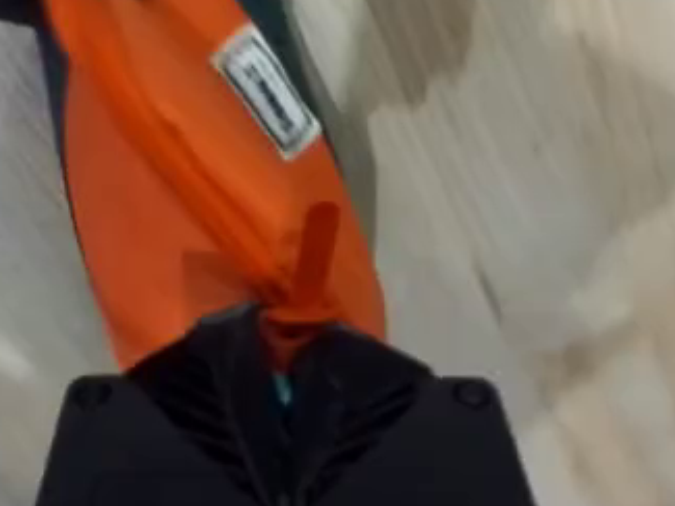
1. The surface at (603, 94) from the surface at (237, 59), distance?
Somewhere around 0.122 m.
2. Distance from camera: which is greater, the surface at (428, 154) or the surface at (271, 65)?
The surface at (428, 154).
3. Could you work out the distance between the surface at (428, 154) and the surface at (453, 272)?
I get 0.047 m.
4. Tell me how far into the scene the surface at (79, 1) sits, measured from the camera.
Maybe 0.184 m.
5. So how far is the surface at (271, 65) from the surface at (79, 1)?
0.062 m or so.
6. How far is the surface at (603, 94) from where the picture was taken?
Depth: 0.259 m.
